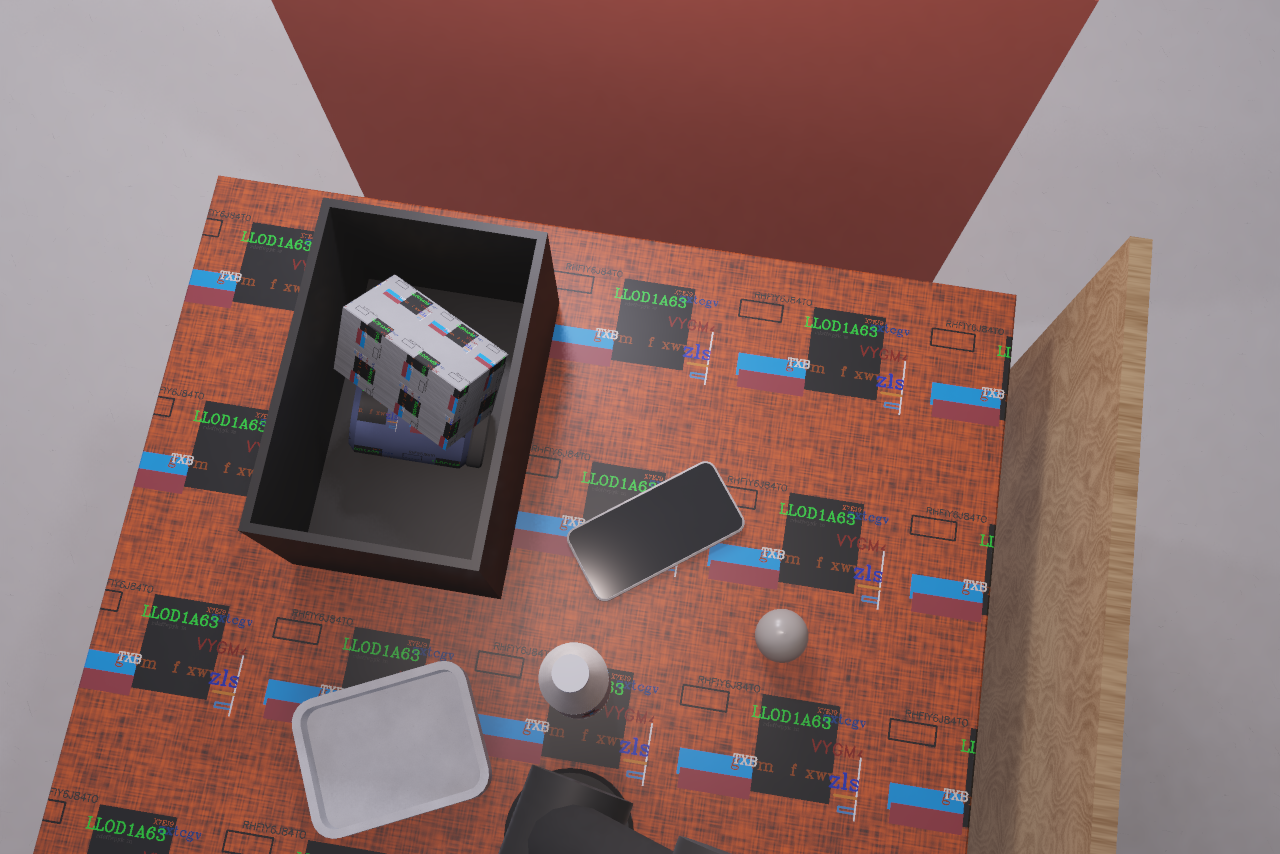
1. Could you estimate how far the phone at (x=655, y=531) is from the camera?
120.3 centimetres
2. Depth estimate for the ball at (x=781, y=635), please.
113.7 centimetres
3. Compare the depth of point (x=1058, y=747) and point (x=1157, y=382). Which is farther?
Point (x=1157, y=382)
4. how far apart the ball at (x=781, y=635) and the phone at (x=655, y=531)
15.6 centimetres
5. Guess how far the tray at (x=391, y=749) is from the lens.
115.5 centimetres
6. Report the depth value at the bottle at (x=575, y=680).
101.7 centimetres
7. camera distance: point (x=72, y=81) less than point (x=267, y=494)? Reply YES or NO.
NO
